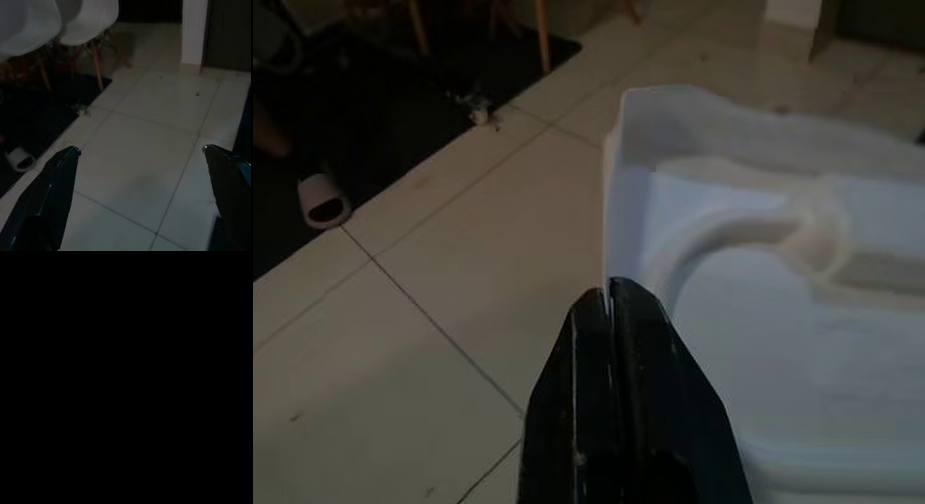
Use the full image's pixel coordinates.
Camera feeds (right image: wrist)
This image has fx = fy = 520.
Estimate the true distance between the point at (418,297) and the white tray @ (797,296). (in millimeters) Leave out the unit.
964
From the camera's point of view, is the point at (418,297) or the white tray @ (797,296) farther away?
point at (418,297)
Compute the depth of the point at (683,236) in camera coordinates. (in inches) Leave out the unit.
5.3
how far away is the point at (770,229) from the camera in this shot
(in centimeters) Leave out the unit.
14.8
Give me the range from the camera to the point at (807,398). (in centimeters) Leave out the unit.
11.8
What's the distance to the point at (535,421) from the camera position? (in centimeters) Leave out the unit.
8.1
